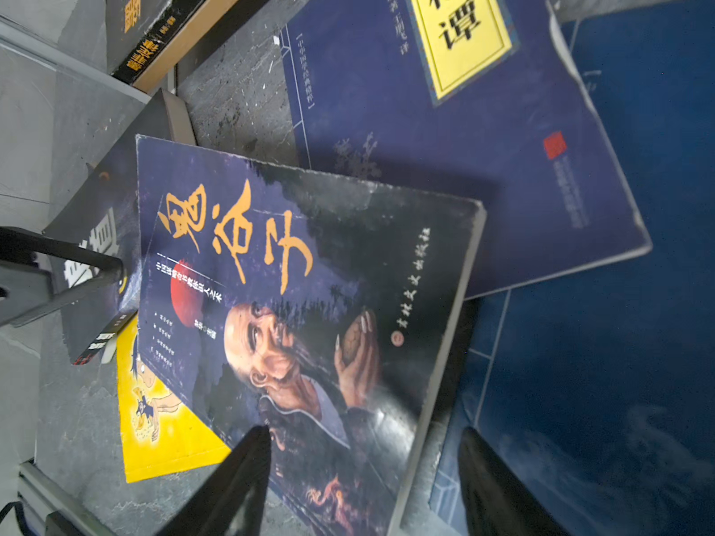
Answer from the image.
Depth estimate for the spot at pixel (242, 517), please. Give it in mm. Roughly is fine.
Looks like 61 mm.

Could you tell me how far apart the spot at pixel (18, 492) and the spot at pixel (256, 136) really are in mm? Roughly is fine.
They're about 745 mm apart.

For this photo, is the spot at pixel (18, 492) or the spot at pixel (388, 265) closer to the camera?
The spot at pixel (388, 265) is in front.

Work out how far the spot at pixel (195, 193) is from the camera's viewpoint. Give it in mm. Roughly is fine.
About 179 mm from the camera.

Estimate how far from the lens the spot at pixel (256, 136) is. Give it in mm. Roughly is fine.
Maybe 218 mm.

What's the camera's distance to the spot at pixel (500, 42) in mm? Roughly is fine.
The spot at pixel (500, 42) sits about 110 mm away.

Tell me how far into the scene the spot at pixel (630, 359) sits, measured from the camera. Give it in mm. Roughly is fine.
90 mm.

